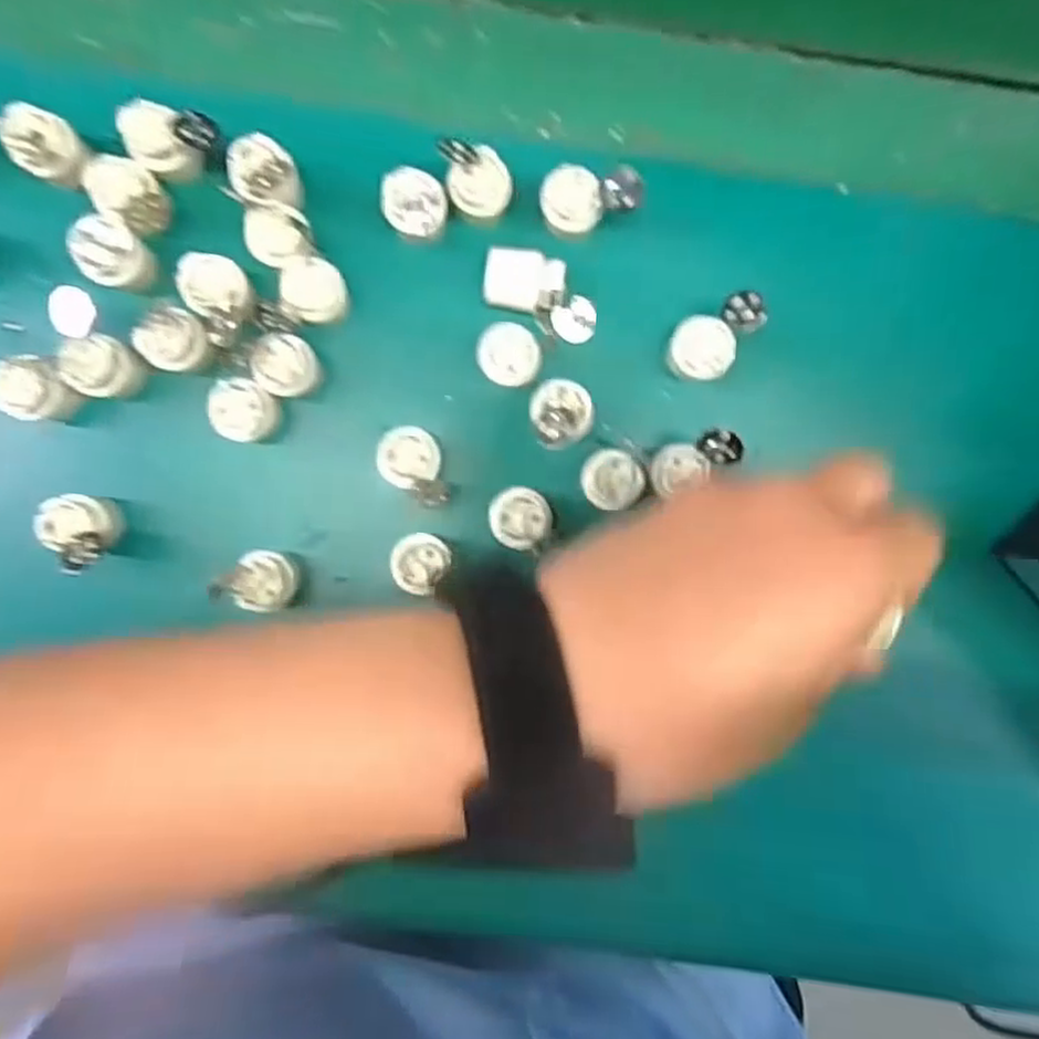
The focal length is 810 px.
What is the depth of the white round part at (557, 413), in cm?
28.4
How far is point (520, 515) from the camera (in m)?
0.282
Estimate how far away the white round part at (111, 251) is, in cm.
28.0
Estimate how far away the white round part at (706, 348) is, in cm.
29.2
